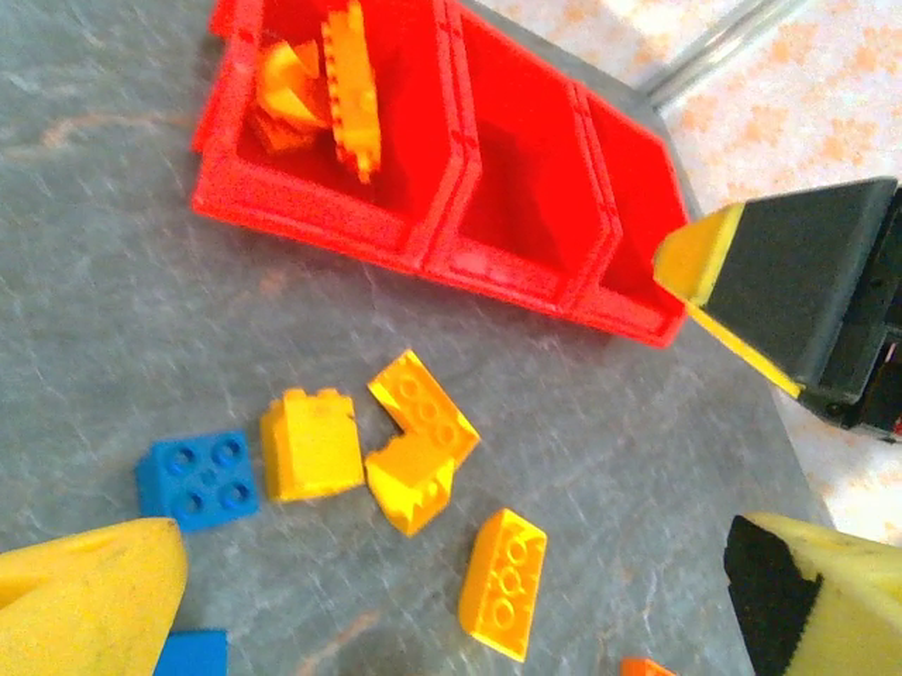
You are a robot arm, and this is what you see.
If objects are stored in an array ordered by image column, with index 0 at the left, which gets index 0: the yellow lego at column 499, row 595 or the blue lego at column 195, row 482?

the blue lego

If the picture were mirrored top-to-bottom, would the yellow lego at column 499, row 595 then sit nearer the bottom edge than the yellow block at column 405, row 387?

no

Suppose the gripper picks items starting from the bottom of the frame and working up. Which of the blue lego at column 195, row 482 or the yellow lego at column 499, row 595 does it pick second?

the blue lego

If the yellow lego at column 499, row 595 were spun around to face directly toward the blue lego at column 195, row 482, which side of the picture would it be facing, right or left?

left

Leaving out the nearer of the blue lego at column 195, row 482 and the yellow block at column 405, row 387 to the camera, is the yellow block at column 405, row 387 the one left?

yes

